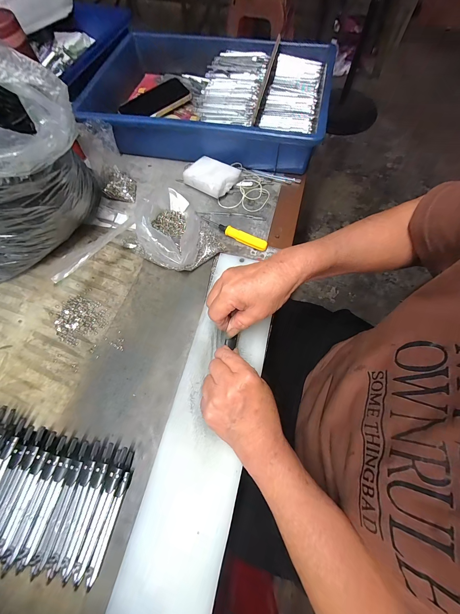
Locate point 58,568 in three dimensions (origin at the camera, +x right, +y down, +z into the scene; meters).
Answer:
(-0.161, 0.245, 0.236)

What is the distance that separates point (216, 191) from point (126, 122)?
18.6 cm

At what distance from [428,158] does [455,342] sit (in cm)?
154.9

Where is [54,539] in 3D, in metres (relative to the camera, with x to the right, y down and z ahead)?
(-0.174, 0.230, 0.248)

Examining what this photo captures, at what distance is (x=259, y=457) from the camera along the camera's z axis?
0.240 meters

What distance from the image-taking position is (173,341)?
0.337 m

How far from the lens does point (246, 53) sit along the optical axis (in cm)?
48.9

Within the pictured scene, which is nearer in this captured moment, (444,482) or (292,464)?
(444,482)

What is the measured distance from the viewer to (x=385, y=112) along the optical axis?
1332mm

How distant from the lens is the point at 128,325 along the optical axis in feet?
1.140

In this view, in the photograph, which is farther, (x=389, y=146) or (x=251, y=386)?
(x=389, y=146)

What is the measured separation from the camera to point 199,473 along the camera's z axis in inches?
10.57

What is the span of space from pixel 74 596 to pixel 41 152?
0.424 meters

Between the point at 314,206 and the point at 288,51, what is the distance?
2.582 ft

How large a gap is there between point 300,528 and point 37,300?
1.384 ft

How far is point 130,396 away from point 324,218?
118.6 cm

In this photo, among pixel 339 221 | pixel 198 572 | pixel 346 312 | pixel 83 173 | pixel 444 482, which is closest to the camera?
pixel 444 482

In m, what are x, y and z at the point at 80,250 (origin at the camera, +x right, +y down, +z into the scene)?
(-0.236, -0.089, 0.396)

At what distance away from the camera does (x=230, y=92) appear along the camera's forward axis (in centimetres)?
46.3

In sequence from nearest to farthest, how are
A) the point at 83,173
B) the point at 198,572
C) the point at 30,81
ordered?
the point at 198,572
the point at 30,81
the point at 83,173

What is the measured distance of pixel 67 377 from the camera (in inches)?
12.62

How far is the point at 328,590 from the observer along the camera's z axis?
19.8 cm

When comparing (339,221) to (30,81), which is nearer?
(30,81)
